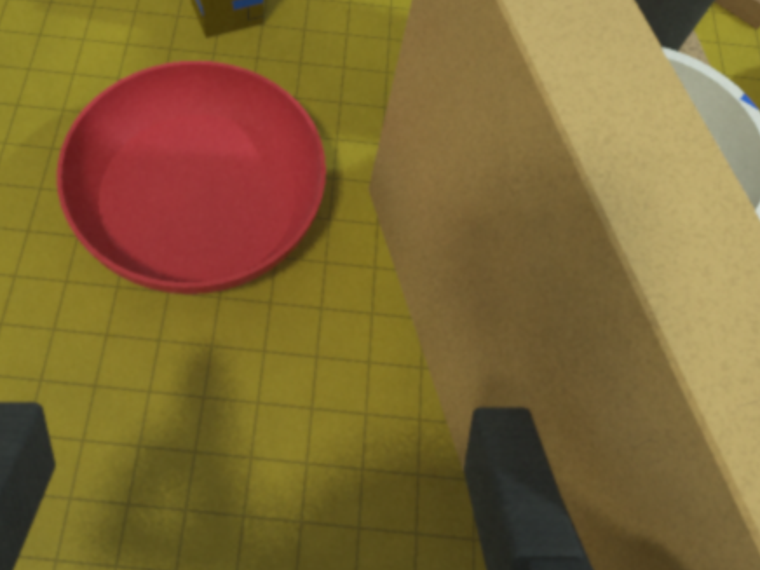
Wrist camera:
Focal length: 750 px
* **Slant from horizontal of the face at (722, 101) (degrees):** 89°
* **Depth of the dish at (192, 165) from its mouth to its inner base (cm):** 2 cm
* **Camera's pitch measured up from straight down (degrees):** 25°
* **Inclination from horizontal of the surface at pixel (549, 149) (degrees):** 90°
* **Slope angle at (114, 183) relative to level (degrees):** 0°
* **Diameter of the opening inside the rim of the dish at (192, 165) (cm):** 8 cm
